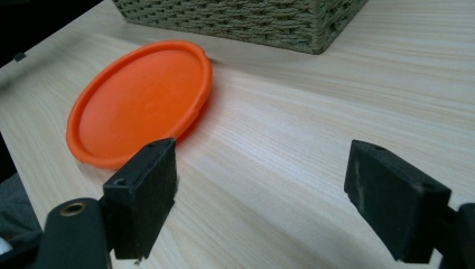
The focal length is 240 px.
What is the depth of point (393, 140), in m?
0.144
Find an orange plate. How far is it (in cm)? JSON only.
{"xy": [137, 105], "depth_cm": 24.3}
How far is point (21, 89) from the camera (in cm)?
39.5
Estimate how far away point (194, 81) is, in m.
0.230
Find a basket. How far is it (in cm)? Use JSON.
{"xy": [299, 25], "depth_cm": 20.3}
